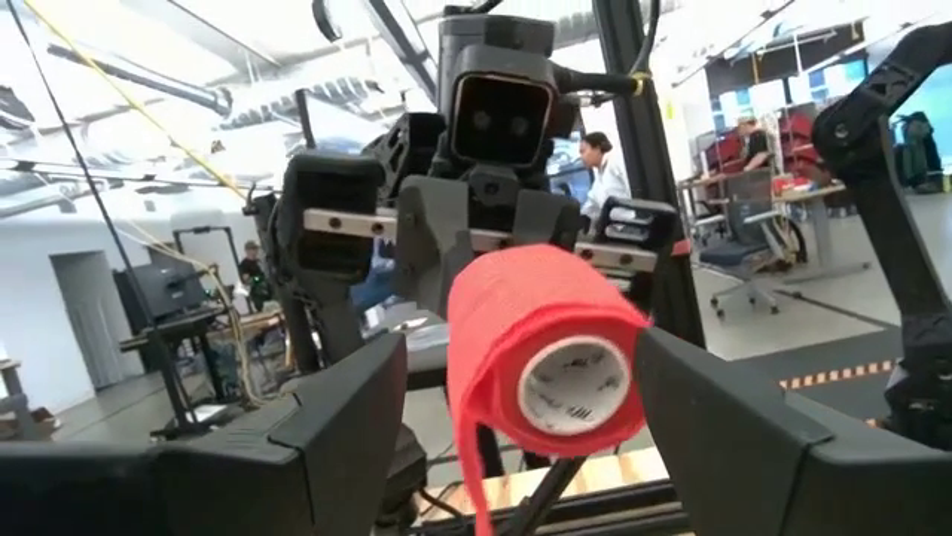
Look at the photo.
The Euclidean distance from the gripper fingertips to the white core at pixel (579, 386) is 28 millimetres.
